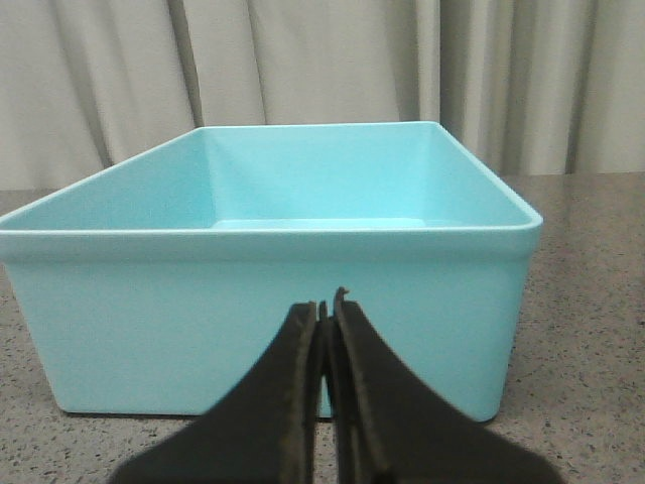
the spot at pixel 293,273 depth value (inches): 8
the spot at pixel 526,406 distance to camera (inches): 10
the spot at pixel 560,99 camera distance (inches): 26
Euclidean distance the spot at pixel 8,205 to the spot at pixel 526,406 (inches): 26
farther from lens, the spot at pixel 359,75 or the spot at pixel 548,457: spot at pixel 359,75
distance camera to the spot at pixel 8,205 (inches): 25
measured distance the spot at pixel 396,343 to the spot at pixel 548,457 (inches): 3
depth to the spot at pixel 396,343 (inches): 8
